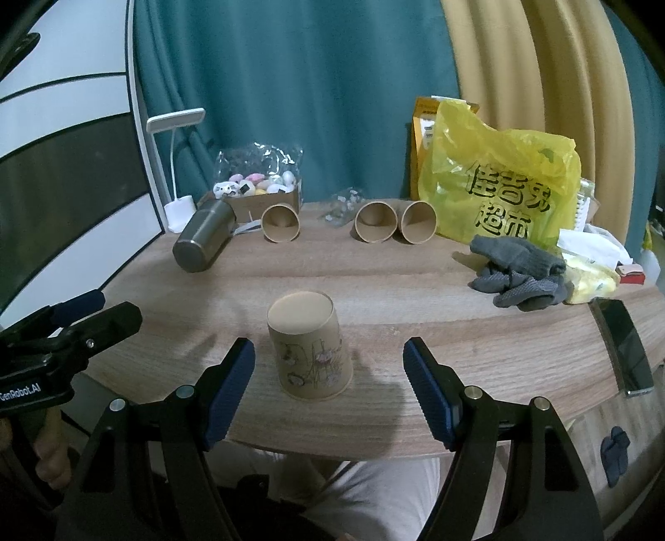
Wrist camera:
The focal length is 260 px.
Find the distance between the desk @ <415, 291> and the camera. Give it in cm. -> around 31.7 centimeters
How much depth separates point <219, 406> from point <491, 175> in cm? -> around 28.3 centimeters
What distance is point <125, 299> from the camera at in cm? -> around 36.0 centimeters
Between point <141, 242> and the yellow bag @ <498, 187>, what's the distance in cm? -> around 79.8 centimeters
